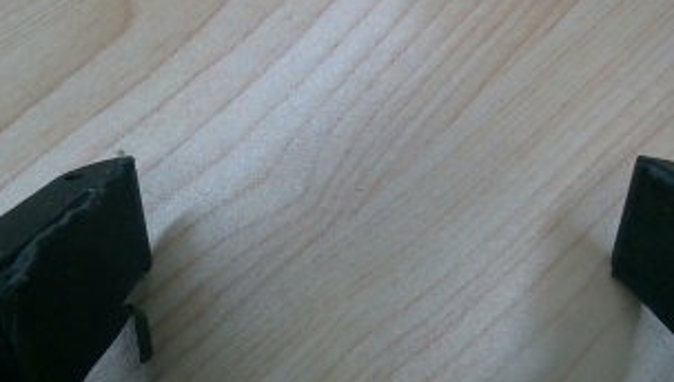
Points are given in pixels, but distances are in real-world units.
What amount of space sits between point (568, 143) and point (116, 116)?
0.101 meters

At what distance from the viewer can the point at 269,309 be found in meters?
0.092

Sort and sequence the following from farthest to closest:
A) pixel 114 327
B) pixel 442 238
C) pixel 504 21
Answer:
pixel 504 21 → pixel 442 238 → pixel 114 327

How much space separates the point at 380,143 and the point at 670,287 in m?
0.059

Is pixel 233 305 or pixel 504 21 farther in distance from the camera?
pixel 504 21

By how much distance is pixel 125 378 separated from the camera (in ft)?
0.289

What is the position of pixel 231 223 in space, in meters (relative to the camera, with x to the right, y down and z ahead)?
(-0.021, 0.007, 0.099)

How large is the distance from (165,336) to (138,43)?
0.228 feet

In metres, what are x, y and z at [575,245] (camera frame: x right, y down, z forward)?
(0.048, 0.011, 0.096)

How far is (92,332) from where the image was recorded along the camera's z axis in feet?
0.230

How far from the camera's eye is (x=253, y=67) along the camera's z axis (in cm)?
11.3

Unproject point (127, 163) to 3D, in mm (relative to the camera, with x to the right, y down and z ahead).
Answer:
(-35, -5, 81)

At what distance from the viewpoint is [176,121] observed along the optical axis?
0.108 m

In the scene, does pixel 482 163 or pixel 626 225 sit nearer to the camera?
pixel 626 225

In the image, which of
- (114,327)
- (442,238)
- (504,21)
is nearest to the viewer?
(114,327)

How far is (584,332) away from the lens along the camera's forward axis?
0.090 meters

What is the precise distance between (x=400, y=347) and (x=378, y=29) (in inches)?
2.90

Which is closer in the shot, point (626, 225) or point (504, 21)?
point (626, 225)

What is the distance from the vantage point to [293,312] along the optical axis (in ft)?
0.302

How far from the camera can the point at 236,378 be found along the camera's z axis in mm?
88

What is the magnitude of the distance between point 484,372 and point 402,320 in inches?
0.68

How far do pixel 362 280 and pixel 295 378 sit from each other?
22 mm

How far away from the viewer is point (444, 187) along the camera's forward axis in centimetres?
10.1
